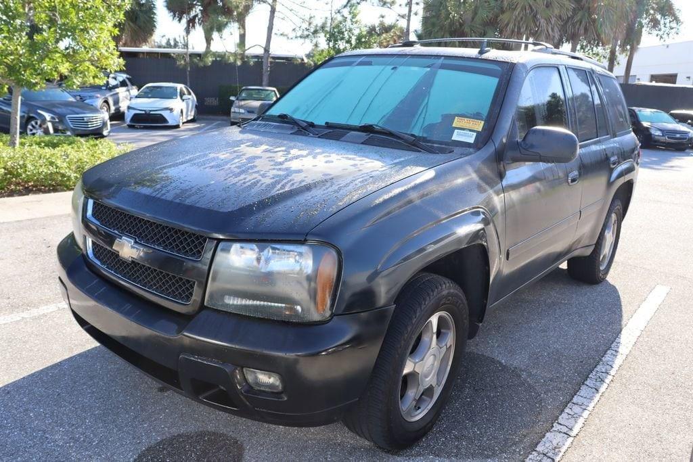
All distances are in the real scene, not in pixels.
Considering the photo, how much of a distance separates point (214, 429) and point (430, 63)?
7.92 feet

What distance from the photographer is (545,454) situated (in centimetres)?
273

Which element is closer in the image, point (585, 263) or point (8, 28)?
point (585, 263)

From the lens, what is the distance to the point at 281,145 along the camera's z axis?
315 centimetres

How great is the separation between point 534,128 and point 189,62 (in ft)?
83.4

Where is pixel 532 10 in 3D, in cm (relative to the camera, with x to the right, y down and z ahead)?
(669, -792, 2111)

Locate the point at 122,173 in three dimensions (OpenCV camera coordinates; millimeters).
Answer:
(-1057, -271, 2771)

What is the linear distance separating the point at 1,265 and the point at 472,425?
4.04 m

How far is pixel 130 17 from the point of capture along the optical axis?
28.8m

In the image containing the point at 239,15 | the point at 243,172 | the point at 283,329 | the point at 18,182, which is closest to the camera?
the point at 283,329

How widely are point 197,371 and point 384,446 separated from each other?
0.91m

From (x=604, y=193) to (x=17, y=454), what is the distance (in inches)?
161

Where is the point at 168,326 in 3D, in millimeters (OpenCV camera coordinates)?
(-675, 362, 2234)

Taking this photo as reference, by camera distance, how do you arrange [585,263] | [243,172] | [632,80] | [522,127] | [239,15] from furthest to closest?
[632,80]
[239,15]
[585,263]
[522,127]
[243,172]

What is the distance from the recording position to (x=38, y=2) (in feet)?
26.8

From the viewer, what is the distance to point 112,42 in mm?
9031

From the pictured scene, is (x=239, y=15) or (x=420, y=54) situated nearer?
(x=420, y=54)

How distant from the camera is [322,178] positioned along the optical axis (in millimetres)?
2551

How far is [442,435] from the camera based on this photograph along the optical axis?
2828 mm

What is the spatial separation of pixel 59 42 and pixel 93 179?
677 centimetres

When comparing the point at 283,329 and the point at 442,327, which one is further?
the point at 442,327

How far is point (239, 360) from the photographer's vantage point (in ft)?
6.81

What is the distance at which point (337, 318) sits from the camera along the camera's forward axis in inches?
83.9
